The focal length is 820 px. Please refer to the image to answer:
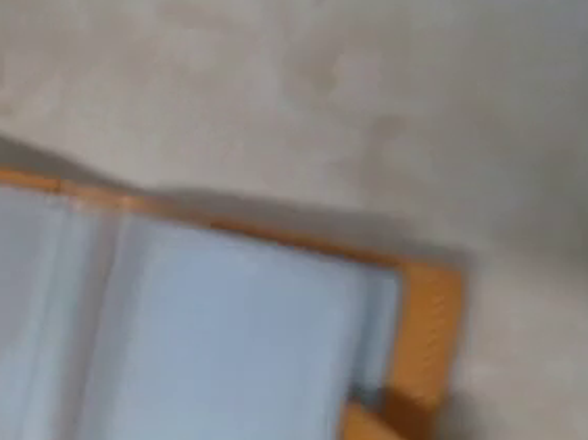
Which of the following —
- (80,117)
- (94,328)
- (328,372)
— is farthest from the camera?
(80,117)

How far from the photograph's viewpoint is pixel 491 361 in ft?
0.571

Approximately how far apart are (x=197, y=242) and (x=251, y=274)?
1.5 cm

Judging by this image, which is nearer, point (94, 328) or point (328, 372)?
point (328, 372)

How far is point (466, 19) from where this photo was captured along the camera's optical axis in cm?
18.2

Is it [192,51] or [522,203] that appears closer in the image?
[522,203]

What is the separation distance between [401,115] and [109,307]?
0.079 m

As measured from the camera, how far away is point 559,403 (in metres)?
0.169

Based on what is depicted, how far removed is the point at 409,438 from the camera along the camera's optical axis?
171mm

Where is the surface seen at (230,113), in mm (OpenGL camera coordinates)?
(-15, 25, -196)

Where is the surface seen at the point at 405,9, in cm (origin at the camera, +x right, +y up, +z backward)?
(2.4, 4.6, -18.6)

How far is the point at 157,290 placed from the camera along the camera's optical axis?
0.183 m

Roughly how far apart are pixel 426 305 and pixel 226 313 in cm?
4.2

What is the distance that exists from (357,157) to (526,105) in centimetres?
3.7

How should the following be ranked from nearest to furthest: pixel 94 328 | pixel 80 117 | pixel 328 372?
pixel 328 372 → pixel 94 328 → pixel 80 117

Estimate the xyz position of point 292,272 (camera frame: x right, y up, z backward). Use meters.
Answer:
(0.000, -0.011, -0.171)

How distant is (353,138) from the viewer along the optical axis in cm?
18.7

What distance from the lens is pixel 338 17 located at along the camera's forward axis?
0.190 m

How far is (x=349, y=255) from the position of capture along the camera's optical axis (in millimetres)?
182

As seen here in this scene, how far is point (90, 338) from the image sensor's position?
18.8cm

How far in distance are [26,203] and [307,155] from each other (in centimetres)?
7.0

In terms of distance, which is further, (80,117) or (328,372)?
(80,117)

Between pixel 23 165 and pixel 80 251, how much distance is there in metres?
0.036
